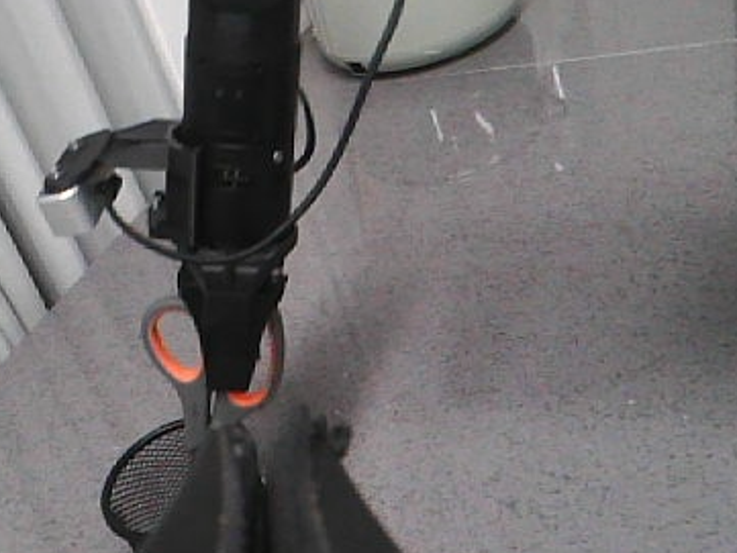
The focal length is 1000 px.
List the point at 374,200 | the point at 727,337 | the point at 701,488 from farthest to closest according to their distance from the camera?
the point at 374,200, the point at 727,337, the point at 701,488

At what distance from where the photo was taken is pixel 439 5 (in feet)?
3.684

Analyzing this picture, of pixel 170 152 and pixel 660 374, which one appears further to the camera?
pixel 660 374

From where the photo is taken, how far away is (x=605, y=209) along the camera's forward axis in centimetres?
83.1

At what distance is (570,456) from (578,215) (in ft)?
0.861

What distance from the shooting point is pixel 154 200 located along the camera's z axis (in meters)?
0.489

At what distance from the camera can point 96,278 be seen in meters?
0.947

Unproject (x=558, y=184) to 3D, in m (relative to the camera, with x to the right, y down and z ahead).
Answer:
(0.161, -0.079, 0.881)

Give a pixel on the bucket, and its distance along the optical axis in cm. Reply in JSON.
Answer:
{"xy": [154, 486], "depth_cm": 55.4}

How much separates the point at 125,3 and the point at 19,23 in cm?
15.4

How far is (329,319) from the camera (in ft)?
2.622

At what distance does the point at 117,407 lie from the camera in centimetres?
77.1

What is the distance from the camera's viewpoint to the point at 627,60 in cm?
104.1

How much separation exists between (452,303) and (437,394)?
10.0 cm

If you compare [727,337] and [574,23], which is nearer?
[727,337]

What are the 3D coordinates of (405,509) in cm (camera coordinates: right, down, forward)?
(2.1, 13.9, 62.2)

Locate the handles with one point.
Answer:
(170,345)

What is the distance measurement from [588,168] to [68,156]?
0.528 metres

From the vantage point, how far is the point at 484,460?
64.1 cm
